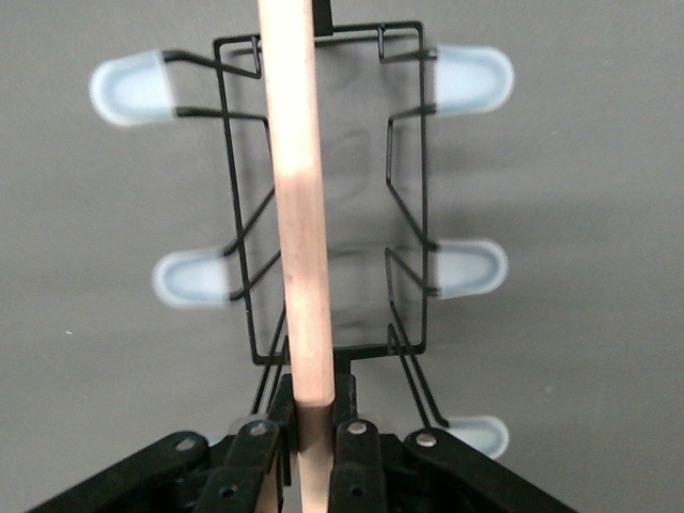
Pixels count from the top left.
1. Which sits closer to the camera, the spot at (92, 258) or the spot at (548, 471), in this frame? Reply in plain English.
The closer one is the spot at (92, 258).
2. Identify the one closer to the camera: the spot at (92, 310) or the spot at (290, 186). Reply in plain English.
Going with the spot at (290, 186).
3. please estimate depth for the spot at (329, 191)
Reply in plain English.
0.303 m.
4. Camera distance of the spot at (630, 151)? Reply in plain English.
Somewhere near 0.292 m.
